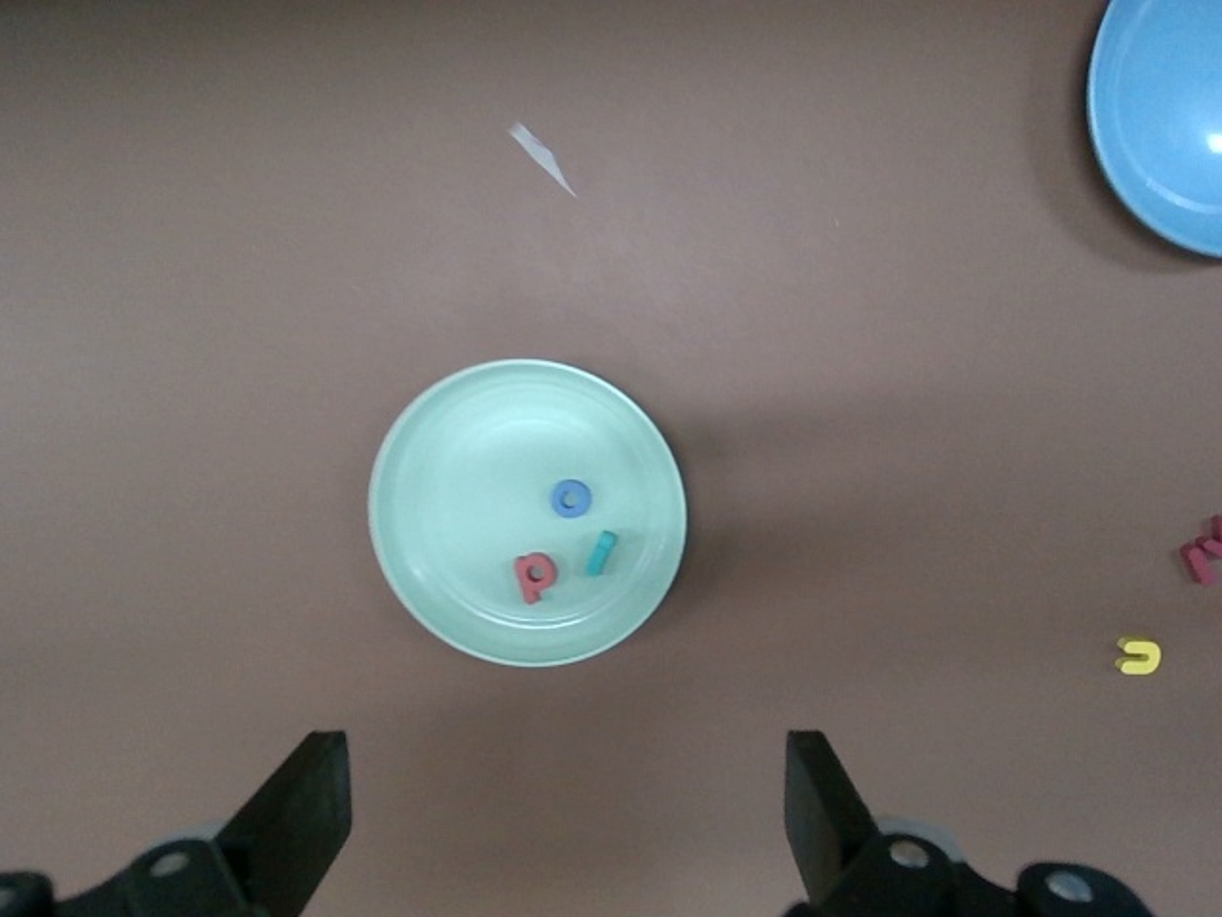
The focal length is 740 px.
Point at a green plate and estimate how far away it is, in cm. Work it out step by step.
Location: (472, 459)
Endpoints: (369, 512), (684, 512)
Apparent span = 684 - 369 = 315 px
Physical span ≈ 19.6 cm
Depth = focal length * physical span / apparent span = 740 * 19.6 / 315 = 46.0 cm
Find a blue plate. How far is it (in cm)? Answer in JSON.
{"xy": [1156, 65], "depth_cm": 41.5}
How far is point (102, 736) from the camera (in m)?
0.523
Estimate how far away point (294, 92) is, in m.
0.441
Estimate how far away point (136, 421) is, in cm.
48.1
